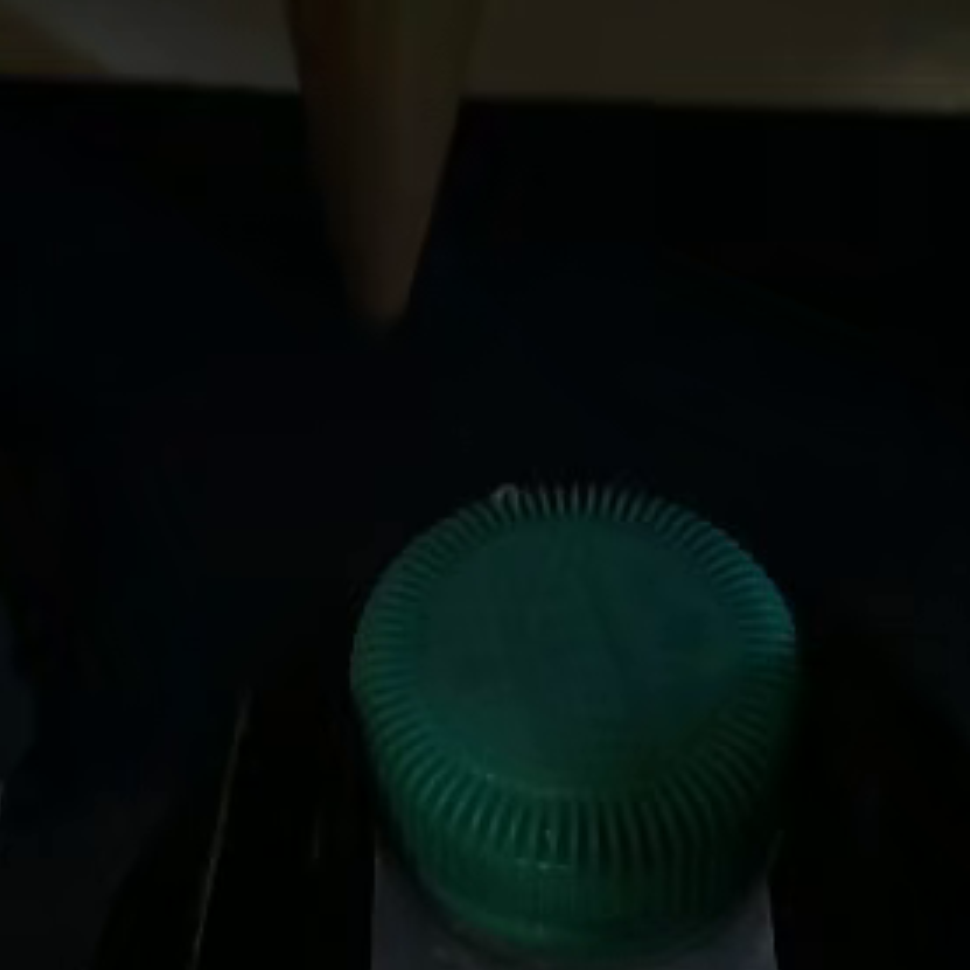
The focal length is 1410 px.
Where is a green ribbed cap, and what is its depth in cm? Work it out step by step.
Pixel: (576, 656)
Edges: (520, 949), (612, 492)
Size in pixels = √((612 − 520)² + (949 − 492)²) = 466 px
Real size ≈ 2.9 cm
Depth = focal length × real size / size in pixels = 1410 × 2.9 / 466 = 8.8 cm
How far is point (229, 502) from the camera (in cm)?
59.6
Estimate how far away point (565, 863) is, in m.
0.078
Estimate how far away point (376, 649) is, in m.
0.086
